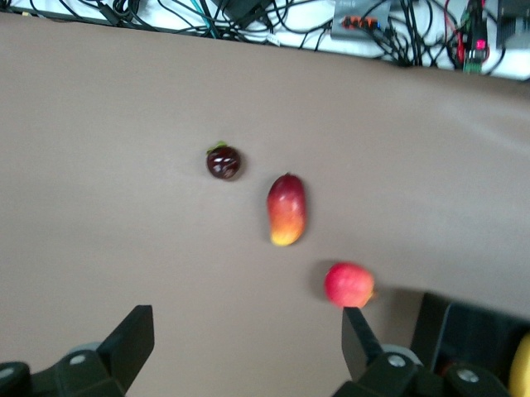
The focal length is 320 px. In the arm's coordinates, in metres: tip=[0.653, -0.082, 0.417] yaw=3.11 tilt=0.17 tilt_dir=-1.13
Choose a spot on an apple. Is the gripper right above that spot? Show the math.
Apple: at (349, 283)
Going straight down, the gripper lands at: (281, 251)
Gap right in the image: about 0.109 m
Gap up in the image: about -0.047 m
Image right, in the arm's axes = (cos(yaw), sin(yaw)) = (cos(3.11), sin(3.11)) = (-1.000, 0.032)
Image up, in the arm's axes = (-sin(yaw), cos(yaw)) = (-0.032, -1.000)
Move = gap right * image right + gap up * image up = 0.109 * (-1.000, 0.032) + (-0.047) * (-0.032, -1.000) = (-0.107, 0.050) m
Goal = tip + move = (0.653, -0.082) + (-0.107, 0.050) = (0.546, -0.032) m
Distance to move = sqrt((-0.107)^2 + 0.050^2) = 0.118 m
Lined up (within 0.02 m)? 0.118 >= 0.02, so no
